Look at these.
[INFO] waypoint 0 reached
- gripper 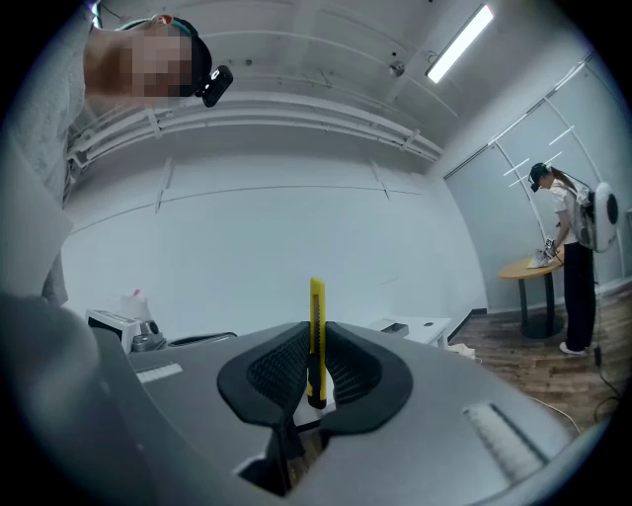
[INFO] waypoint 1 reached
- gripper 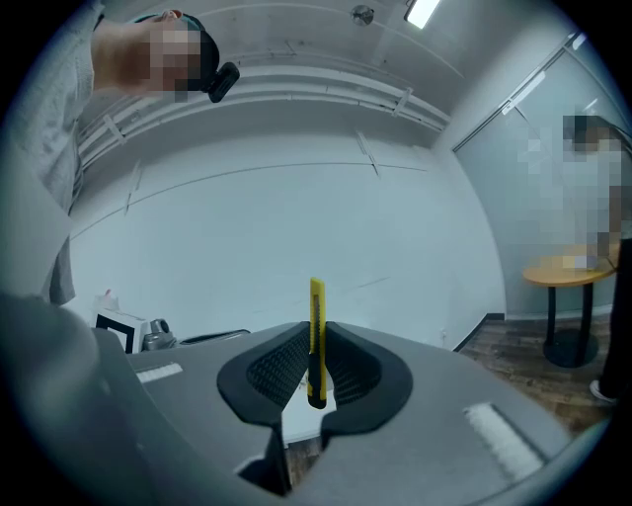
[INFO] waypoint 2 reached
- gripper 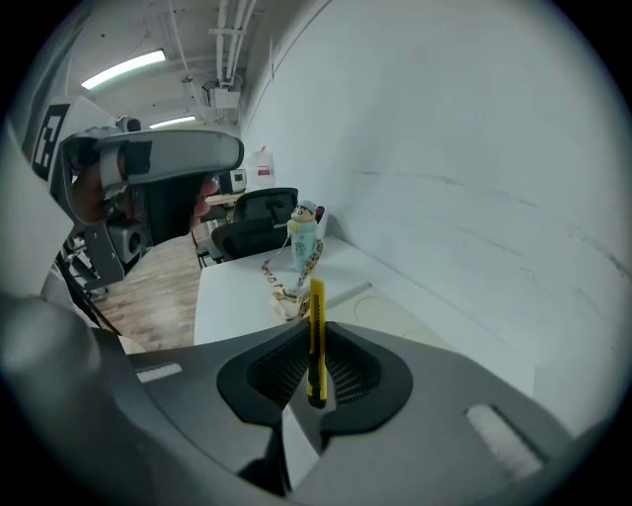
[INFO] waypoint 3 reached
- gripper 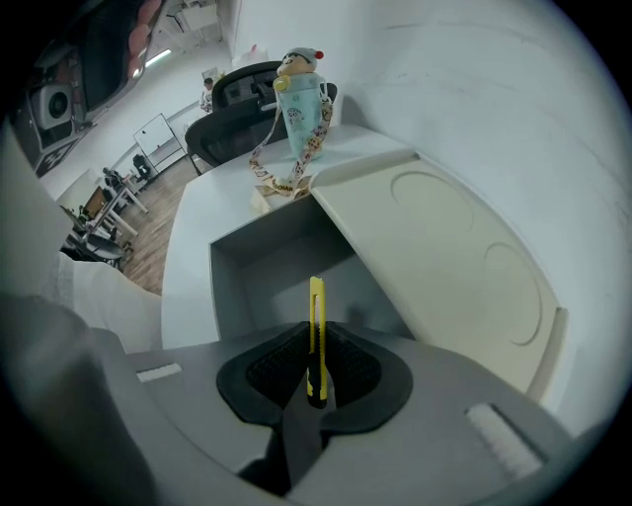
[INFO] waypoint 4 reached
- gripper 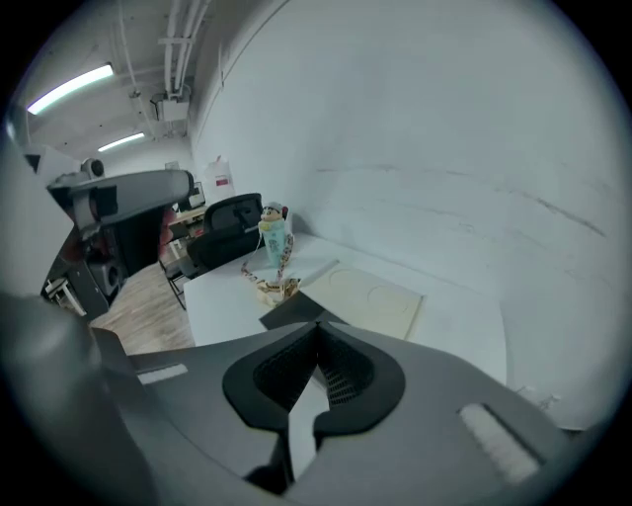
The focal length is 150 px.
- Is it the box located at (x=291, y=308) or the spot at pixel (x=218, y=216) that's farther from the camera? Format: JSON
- {"value": "spot at pixel (x=218, y=216)"}
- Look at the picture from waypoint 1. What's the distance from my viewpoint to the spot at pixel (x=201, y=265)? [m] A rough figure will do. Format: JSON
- {"value_m": 0.8}
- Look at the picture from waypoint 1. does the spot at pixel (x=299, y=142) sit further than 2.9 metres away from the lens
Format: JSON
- {"value": false}
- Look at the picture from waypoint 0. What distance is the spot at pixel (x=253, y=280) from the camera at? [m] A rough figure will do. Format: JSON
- {"value_m": 1.0}
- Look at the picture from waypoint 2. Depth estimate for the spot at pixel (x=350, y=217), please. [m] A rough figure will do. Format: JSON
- {"value_m": 0.6}
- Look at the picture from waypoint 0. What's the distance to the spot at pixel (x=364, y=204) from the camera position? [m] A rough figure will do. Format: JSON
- {"value_m": 1.6}
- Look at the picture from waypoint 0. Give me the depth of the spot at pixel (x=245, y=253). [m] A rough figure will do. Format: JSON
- {"value_m": 1.1}
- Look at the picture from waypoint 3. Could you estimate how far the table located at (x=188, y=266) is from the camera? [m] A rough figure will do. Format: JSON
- {"value_m": 0.2}
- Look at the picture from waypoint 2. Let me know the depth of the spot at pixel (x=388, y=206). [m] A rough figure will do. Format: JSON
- {"value_m": 0.4}
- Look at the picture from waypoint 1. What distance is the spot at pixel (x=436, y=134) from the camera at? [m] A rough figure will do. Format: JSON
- {"value_m": 1.5}
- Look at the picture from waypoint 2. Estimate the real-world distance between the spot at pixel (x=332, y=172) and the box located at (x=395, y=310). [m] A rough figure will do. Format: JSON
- {"value_m": 0.6}
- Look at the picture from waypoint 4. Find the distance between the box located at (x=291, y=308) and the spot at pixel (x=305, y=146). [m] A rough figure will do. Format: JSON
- {"value_m": 0.6}
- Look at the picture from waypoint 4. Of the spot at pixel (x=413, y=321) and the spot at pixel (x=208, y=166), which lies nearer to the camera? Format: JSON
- {"value": "spot at pixel (x=413, y=321)"}
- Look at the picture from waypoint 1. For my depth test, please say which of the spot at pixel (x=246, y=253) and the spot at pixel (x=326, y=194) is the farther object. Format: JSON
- {"value": "spot at pixel (x=326, y=194)"}
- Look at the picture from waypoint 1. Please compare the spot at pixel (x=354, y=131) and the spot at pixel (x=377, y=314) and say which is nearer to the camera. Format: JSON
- {"value": "spot at pixel (x=377, y=314)"}
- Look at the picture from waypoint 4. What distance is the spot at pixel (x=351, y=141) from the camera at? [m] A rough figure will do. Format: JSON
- {"value_m": 0.4}
